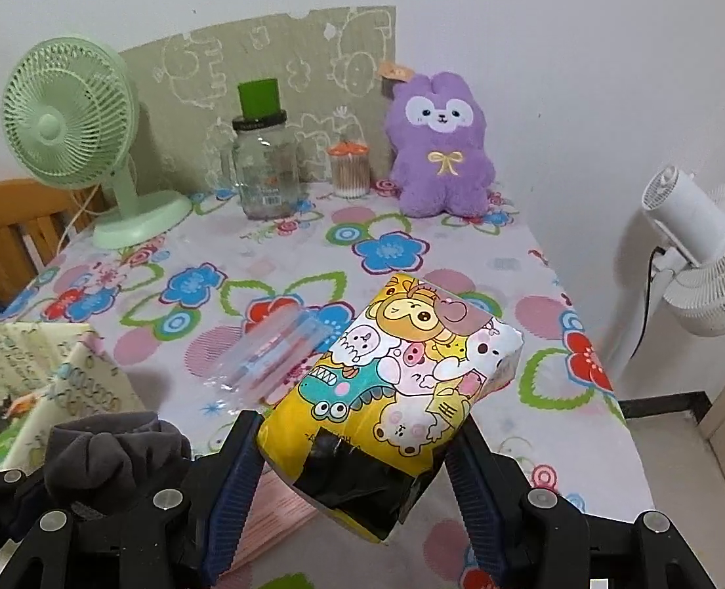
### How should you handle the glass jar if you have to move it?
Grip it gently but securely around its body and keep it upright, as glass can break if it is squeezed too hard or dropped.

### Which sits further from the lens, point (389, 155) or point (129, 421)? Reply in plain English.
Point (389, 155), I'd say.

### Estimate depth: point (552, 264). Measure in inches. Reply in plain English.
Roughly 28.1 inches from the viewpoint.

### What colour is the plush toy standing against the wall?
The plush toy is purple.

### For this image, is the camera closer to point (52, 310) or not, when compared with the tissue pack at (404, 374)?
no

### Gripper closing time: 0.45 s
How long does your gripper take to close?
0.45 s

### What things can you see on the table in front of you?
A fan, a glass jar, a container of cotton swabs, a plush toy, a cartoon-print pack, a clear plastic packet and a patterned box.

